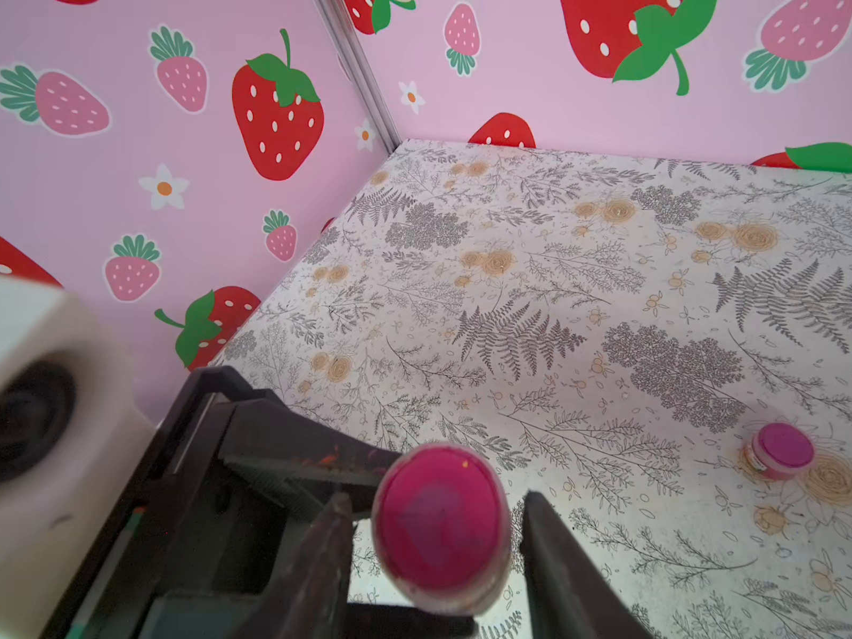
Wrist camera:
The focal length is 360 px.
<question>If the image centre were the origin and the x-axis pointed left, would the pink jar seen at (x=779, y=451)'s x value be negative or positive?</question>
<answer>negative</answer>
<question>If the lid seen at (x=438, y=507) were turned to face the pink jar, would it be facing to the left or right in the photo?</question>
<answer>right</answer>
